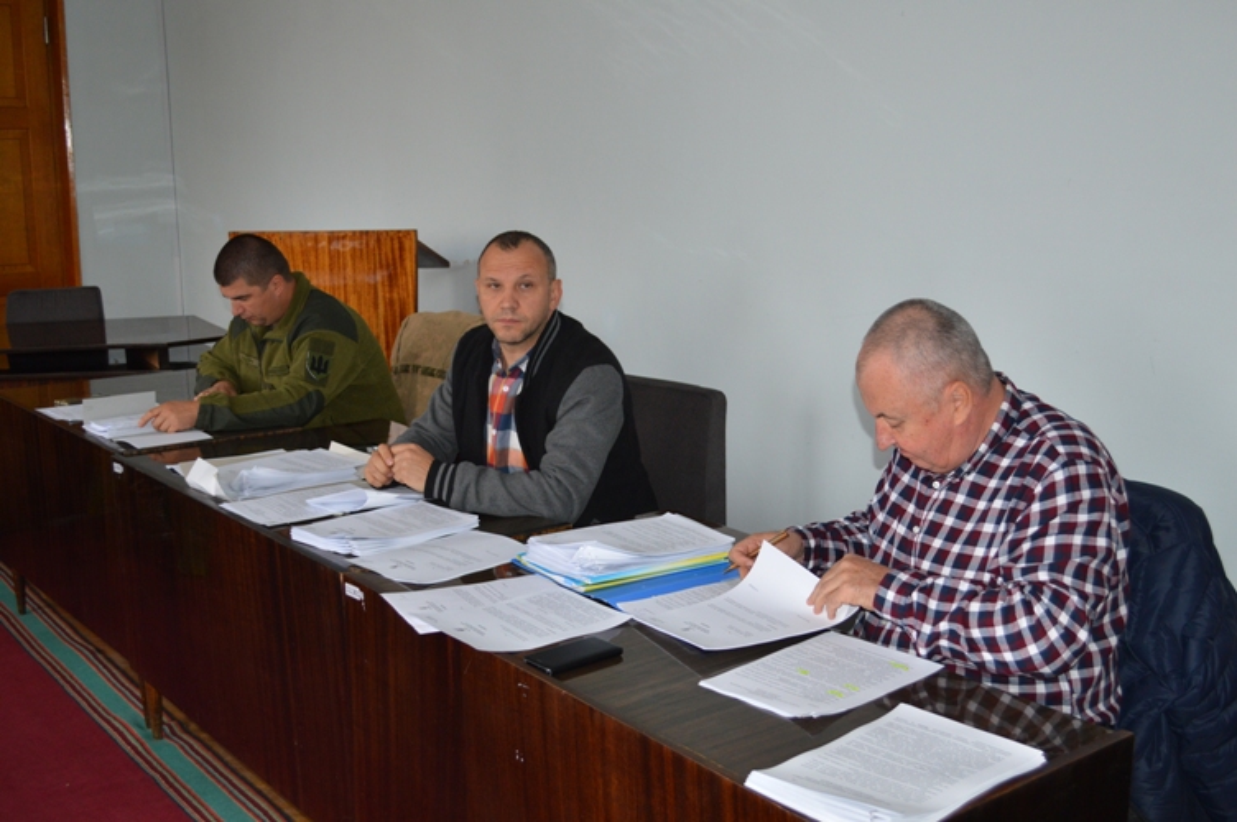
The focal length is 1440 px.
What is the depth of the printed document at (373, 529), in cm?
286.9
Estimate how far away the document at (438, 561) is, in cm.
272.2
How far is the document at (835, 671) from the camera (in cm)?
206.9
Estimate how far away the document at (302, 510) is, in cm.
301.8
